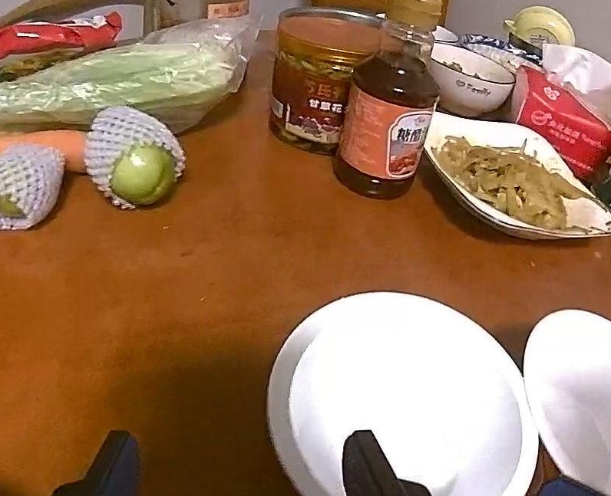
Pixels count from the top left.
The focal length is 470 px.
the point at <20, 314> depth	22.6 centimeters.
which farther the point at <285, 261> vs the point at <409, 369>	The point at <285, 261>.
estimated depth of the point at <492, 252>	32.9 centimeters.
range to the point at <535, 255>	33.7 centimeters.
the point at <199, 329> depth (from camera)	23.9 centimeters.
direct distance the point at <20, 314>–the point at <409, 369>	20.6 centimeters.
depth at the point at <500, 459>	15.7 centimeters.
